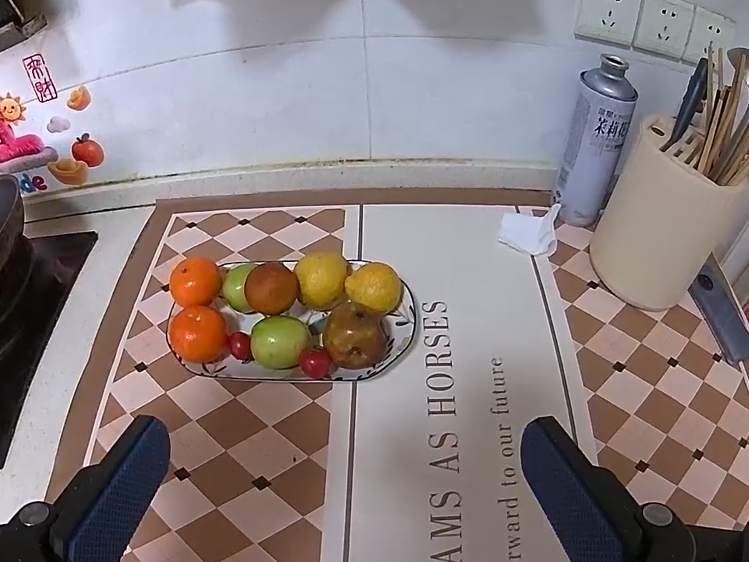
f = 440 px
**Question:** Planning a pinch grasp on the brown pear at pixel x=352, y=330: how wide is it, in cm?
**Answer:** 6.0

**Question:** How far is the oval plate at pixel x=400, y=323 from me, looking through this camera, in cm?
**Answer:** 47.0

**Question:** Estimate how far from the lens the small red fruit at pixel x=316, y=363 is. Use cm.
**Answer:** 41.6

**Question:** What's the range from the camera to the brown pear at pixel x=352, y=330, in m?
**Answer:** 0.408

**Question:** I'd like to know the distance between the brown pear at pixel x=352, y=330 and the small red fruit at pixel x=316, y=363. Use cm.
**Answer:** 4.7

